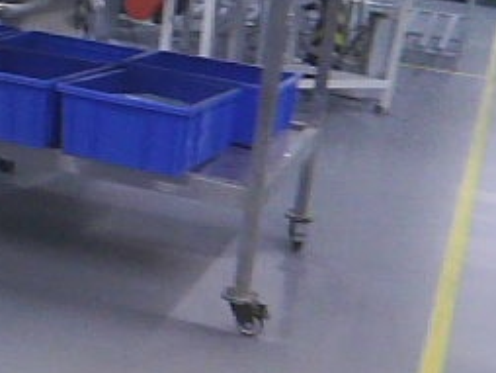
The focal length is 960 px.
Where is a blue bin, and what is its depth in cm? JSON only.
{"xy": [141, 118], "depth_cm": 224.6}
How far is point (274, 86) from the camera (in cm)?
218.1
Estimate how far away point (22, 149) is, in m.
2.40
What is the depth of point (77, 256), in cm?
272.1
